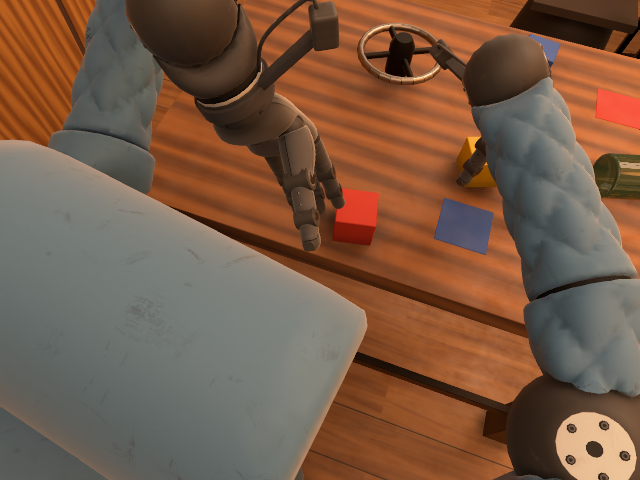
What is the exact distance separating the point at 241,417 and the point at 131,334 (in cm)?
4.9

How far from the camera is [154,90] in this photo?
1.649 feet

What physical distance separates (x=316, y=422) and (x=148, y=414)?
57 mm

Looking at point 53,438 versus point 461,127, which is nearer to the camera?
point 53,438

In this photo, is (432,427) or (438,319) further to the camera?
(438,319)

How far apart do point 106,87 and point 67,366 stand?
38.9cm

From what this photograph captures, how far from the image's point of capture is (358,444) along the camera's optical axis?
1.23 m

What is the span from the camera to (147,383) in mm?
153

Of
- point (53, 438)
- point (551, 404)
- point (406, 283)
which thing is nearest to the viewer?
point (53, 438)

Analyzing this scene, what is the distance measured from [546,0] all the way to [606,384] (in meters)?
1.63

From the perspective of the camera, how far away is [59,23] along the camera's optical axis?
1.43 metres

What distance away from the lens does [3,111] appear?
1.34 m

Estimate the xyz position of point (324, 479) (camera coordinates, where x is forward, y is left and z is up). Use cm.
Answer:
(118.5, -1.2, -63.8)

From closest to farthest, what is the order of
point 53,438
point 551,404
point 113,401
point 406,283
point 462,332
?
point 113,401, point 53,438, point 551,404, point 406,283, point 462,332

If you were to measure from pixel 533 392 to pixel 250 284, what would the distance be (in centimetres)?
21.6

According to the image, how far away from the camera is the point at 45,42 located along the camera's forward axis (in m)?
1.40

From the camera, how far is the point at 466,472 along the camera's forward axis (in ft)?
3.96

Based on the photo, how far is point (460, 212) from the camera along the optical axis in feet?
2.14

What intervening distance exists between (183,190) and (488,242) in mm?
445

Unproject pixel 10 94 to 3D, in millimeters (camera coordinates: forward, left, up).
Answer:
(1341, 933, 438)

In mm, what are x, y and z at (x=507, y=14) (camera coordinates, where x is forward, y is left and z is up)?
(2178, -918, 1104)

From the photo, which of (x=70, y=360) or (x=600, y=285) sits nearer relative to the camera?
(x=70, y=360)

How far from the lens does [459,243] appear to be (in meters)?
0.63
